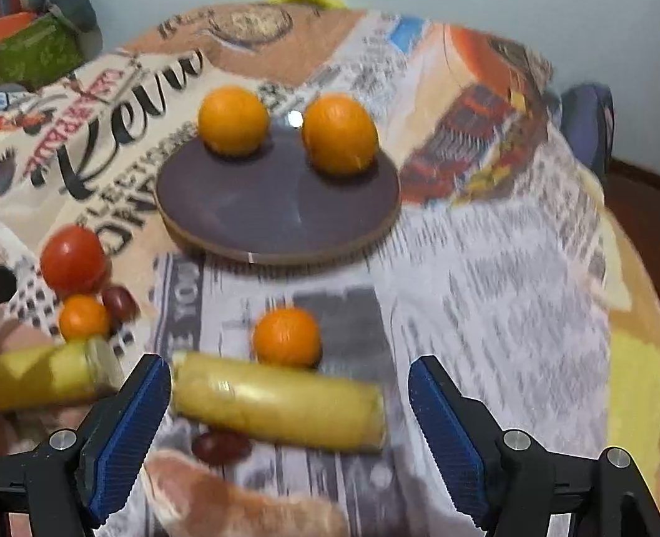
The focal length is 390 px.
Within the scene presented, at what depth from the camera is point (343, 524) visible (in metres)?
0.16

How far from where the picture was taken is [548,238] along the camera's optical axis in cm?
28.3

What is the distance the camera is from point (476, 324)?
0.24 meters

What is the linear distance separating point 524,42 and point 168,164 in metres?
1.36

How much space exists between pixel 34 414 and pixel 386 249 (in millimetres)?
254

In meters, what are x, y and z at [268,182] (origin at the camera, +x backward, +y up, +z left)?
(-0.309, 0.070, 0.050)

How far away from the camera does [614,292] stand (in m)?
0.26

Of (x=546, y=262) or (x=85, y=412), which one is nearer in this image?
(x=85, y=412)

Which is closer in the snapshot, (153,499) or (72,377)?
(153,499)

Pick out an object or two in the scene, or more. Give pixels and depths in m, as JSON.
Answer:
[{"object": "peeled citrus segment", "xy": [249, 521], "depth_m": 0.141}]

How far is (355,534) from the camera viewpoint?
157mm

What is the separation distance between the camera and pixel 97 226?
27.2cm

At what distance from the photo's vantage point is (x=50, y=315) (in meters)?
0.21

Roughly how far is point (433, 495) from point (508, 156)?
316mm

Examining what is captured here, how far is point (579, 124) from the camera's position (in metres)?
1.06

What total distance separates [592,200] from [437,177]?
0.559 feet

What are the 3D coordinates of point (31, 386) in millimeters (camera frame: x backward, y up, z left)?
(-156, -65, 159)

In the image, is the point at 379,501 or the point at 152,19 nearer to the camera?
the point at 379,501
